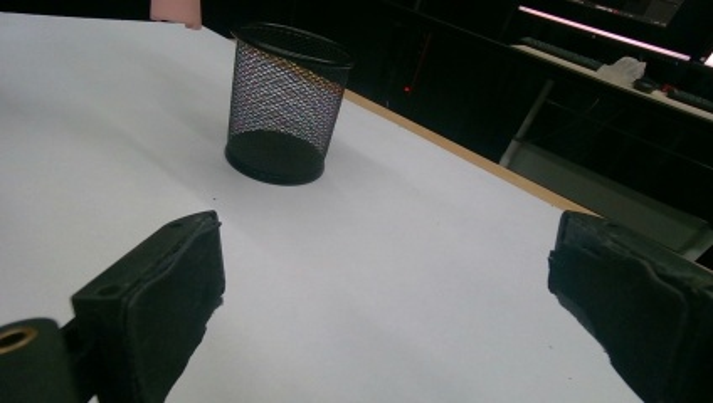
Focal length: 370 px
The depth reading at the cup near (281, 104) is 0.25 meters.
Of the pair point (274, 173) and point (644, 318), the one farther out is point (274, 173).
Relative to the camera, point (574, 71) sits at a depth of 0.99 meters.
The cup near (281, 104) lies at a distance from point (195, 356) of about 0.16 meters.
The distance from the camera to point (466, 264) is 0.26 meters.
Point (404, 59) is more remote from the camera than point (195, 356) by 1.69 meters.
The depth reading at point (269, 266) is 0.21 meters.
